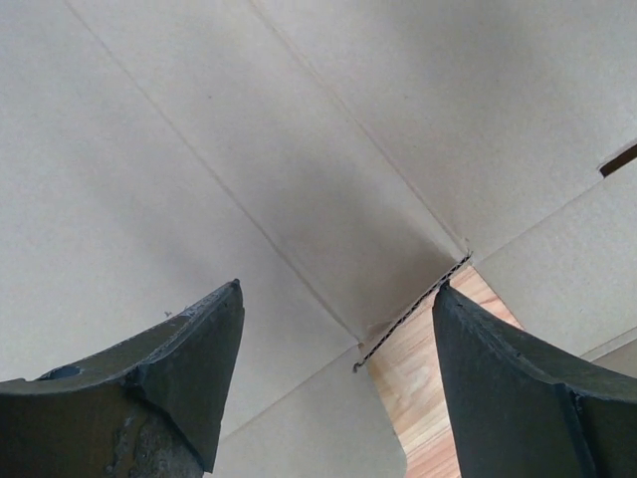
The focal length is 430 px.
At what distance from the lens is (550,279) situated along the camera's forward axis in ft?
0.578

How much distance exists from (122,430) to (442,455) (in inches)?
6.90

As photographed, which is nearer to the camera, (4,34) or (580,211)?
(580,211)

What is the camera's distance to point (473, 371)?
0.335ft

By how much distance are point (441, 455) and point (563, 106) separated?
16.4cm

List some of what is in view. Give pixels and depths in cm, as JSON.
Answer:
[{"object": "blank", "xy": [241, 129], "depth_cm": 18.7}]

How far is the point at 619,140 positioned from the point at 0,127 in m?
0.270

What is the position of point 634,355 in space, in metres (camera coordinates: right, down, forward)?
(0.136, 0.050, 0.176)

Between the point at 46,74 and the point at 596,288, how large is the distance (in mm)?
258

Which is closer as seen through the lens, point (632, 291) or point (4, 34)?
point (632, 291)

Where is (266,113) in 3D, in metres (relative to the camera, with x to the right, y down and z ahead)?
(-0.022, -0.053, 0.184)

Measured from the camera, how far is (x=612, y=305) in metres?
0.174

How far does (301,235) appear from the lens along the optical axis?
7.52 inches

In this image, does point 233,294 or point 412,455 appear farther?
point 412,455

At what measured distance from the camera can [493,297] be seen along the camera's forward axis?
182 mm

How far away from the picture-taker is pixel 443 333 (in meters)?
0.130

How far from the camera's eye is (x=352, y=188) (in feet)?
0.603

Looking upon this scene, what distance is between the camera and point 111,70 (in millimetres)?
192
